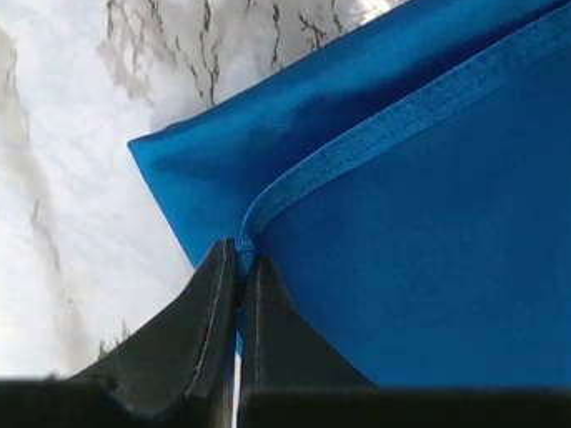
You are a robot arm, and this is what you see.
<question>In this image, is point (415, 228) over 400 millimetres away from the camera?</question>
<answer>No</answer>
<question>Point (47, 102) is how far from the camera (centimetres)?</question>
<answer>About 19.5 centimetres</answer>
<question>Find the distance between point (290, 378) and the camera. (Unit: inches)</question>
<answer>About 3.1 inches</answer>
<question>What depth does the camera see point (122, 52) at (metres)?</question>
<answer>About 0.189 metres</answer>
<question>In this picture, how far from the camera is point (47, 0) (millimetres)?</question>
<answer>About 190 millimetres</answer>
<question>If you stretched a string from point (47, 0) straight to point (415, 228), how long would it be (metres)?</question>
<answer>About 0.126 metres</answer>
